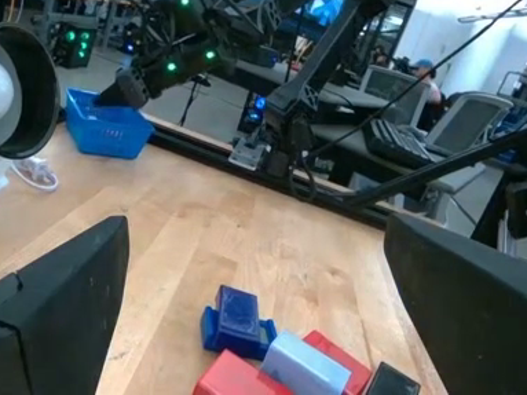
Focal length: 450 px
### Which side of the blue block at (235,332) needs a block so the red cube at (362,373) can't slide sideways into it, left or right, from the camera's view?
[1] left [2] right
[2]

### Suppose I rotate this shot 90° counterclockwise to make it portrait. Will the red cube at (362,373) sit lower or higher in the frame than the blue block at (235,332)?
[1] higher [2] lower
[1]

